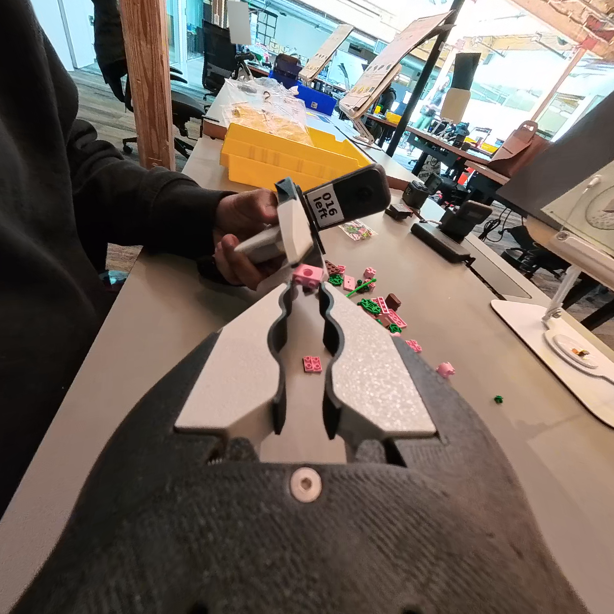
From where the picture was taken, the spot at x=161, y=184 is about 281 millimetres away.
From where the picture was taken, the spot at x=252, y=323 is about 100 millimetres away.
From where the picture was taken, the spot at x=271, y=299 is about 114 millimetres away.
From where the picture was taken, the spot at x=187, y=504 is about 47 millimetres away.
From where the picture was taken, the spot at x=4, y=146 is about 161 millimetres away.
From where the picture was taken, the spot at x=121, y=103 is about 3089 millimetres away.
The distance from the camera to the spot at x=23, y=385 is 154 millimetres.
